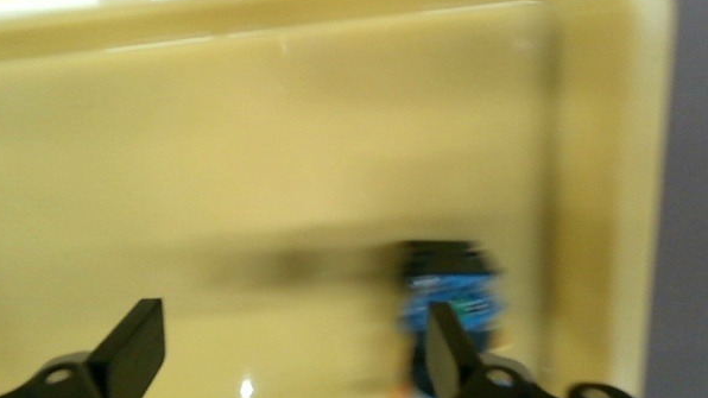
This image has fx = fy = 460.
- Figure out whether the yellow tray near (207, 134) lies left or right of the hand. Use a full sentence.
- To reach the yellow tray, the hand has to go left.
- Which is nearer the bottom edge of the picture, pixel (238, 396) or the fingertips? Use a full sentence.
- Pixel (238, 396) is closer to the bottom edge than the fingertips.
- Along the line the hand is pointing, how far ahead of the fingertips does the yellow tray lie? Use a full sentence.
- Measured along the approach axis, the fingertips are short of the yellow tray by 3.3 centimetres.
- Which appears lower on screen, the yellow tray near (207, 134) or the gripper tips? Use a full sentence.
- In the image, the gripper tips appear lower than the yellow tray near (207, 134).
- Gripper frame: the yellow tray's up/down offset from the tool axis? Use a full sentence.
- The TCP, moving up or down in the tool frame to center on the yellow tray, needs to go 6.1 centimetres up.
